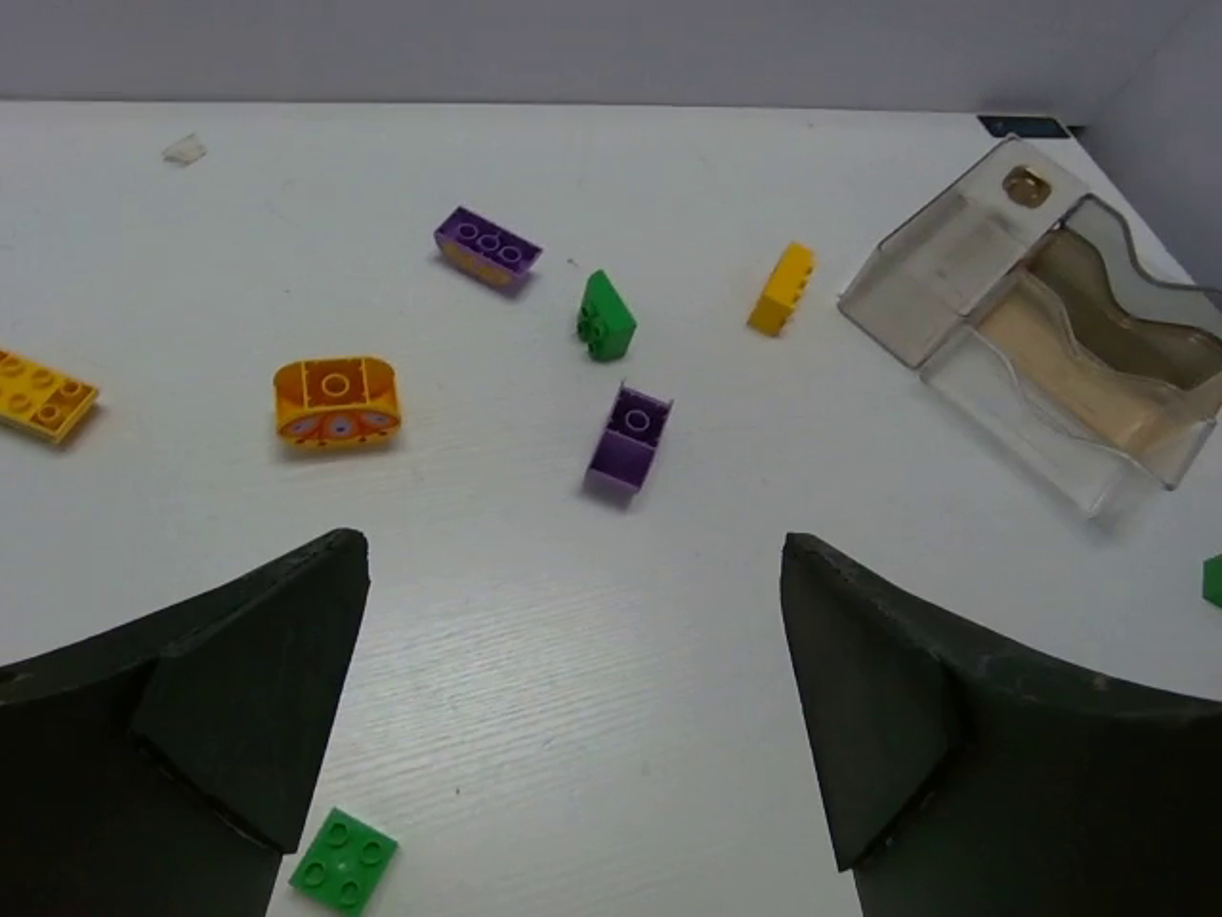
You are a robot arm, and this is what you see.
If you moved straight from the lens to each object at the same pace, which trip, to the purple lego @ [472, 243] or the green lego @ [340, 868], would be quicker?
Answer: The green lego.
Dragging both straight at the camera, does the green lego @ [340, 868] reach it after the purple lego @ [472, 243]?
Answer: No.
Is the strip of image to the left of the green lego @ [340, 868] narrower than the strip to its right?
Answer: Yes.
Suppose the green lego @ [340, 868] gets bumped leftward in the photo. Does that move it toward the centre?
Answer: No.
